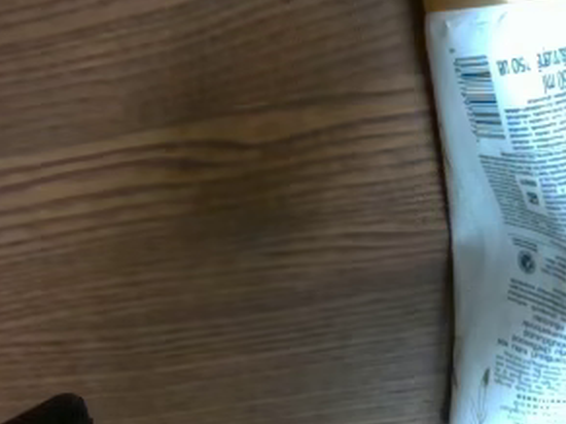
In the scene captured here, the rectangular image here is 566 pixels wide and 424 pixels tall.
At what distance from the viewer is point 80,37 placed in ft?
0.805

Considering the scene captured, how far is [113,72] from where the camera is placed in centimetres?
24.7

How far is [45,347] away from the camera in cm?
28.9

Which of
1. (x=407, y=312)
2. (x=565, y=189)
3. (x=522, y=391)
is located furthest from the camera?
(x=407, y=312)

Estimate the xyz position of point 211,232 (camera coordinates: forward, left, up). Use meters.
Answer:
(0.257, 0.026, -0.008)

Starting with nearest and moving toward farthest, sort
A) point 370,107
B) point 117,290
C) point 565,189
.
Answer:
point 565,189 < point 370,107 < point 117,290

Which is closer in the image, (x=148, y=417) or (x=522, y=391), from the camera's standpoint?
(x=522, y=391)

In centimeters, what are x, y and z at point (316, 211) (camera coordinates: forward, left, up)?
(24.5, -1.3, 0.0)

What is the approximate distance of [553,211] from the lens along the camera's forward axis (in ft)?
0.572

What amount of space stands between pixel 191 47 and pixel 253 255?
8.1 cm

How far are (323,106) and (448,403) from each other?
0.134m

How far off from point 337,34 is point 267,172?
0.189 feet

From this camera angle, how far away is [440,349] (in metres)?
0.251

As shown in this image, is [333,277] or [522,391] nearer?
[522,391]

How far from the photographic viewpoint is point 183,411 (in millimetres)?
286

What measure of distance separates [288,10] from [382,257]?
98 mm

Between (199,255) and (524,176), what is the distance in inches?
5.33

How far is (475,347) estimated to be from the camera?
21.9 cm

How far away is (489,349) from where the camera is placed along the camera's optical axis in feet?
0.698

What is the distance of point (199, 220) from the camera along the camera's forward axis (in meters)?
0.257

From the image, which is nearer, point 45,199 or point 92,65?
point 92,65

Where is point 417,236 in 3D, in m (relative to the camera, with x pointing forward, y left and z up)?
(0.239, -0.052, -0.009)

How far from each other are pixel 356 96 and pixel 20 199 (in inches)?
5.43
